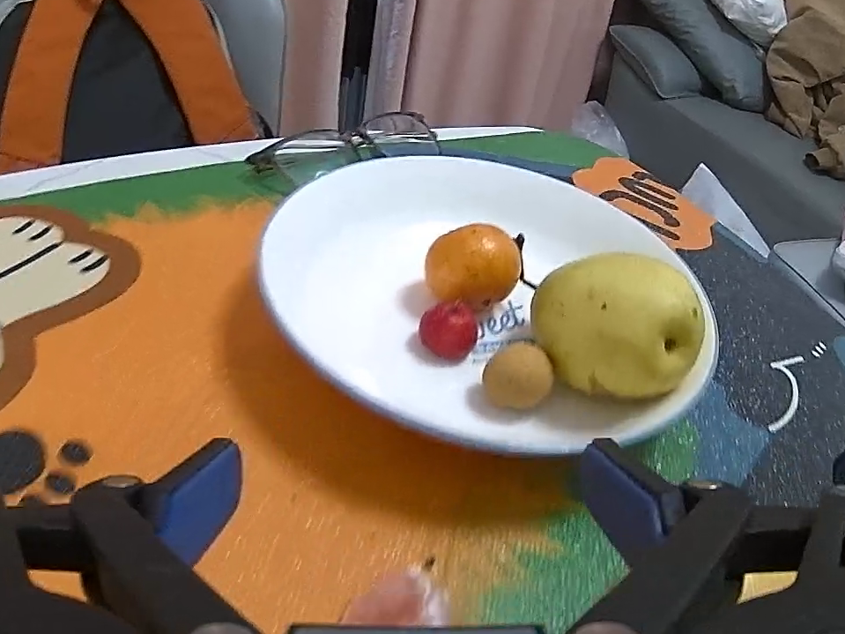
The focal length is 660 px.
Operator: Which of these is tinier in real life, the small red berry or the large yellow fruit at (619, 323)?
A. the small red berry
B. the large yellow fruit
Robot: A.
Operator: In the robot's view, is the small brown longan wider than 0.053 m?
A. Yes
B. No
Robot: B.
Operator: In the photo, is the small brown longan further right or further left than the plate at (344, 248)?
A. right
B. left
Robot: A.
